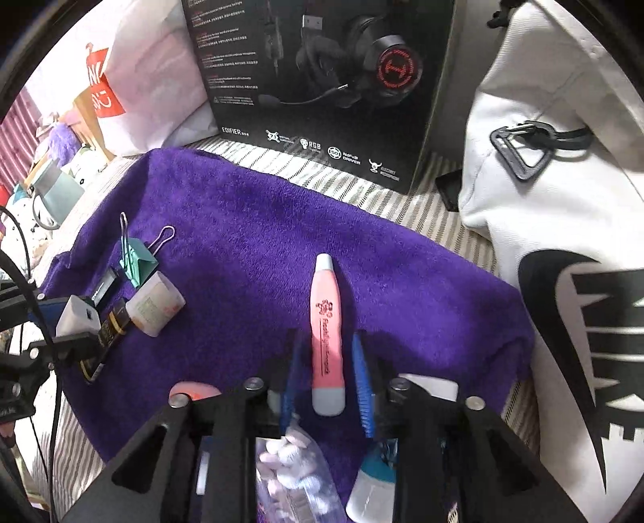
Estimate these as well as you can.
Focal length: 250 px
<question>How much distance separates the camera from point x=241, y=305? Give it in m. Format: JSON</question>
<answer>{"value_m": 0.141}</answer>
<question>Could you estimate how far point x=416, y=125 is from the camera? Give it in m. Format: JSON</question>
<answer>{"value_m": 0.127}</answer>
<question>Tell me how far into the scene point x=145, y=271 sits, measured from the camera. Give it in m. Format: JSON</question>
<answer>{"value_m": 0.145}</answer>
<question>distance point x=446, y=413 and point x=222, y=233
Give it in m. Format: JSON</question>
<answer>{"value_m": 0.167}</answer>
